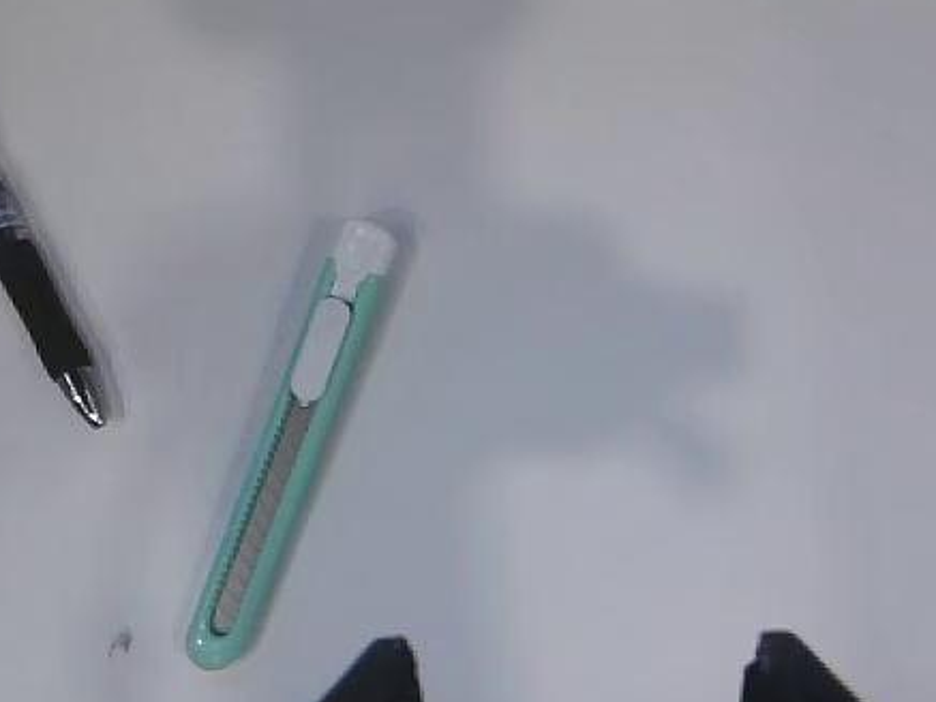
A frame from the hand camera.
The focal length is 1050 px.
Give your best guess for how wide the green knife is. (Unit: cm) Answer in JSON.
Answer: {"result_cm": 2}
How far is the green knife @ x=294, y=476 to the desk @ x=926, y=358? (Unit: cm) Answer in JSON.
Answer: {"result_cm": 18}
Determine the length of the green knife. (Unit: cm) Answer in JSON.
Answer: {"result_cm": 13}
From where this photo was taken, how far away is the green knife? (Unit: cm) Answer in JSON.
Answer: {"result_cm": 29}
